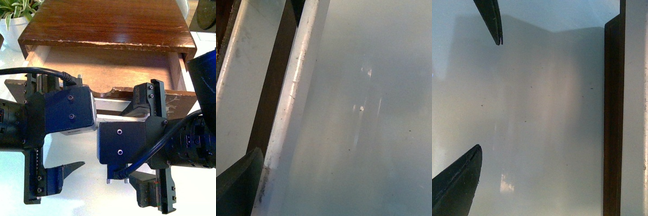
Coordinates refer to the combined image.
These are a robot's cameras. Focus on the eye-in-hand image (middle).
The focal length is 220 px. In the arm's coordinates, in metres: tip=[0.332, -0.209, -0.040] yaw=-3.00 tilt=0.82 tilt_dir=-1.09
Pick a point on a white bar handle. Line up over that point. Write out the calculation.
White bar handle: pixel (294, 104)
Going straight down, the gripper lands at: (380, 162)
Error right in the picture ~ -0.015 m
Error up in the picture ~ 0.019 m
Picture right, in the arm's axes = (cos(yaw), sin(yaw)) = (cos(-3.00), sin(-3.00)) = (-0.990, -0.141)
Picture up, in the arm's axes = (-sin(yaw), cos(yaw)) = (0.141, -0.990)
Move = error right * picture right + error up * picture up = -0.015 * (-0.990, -0.141) + 0.019 * (0.141, -0.990) = (0.018, -0.017) m
Target = tip + move = (0.332, -0.209) + (0.018, -0.017) = (0.350, -0.226) m
Distance to move = sqrt(0.018**2 + (-0.017)**2) = 0.025 m
Lined up before the move (within 0.02 m)? 0.025 >= 0.02, so no
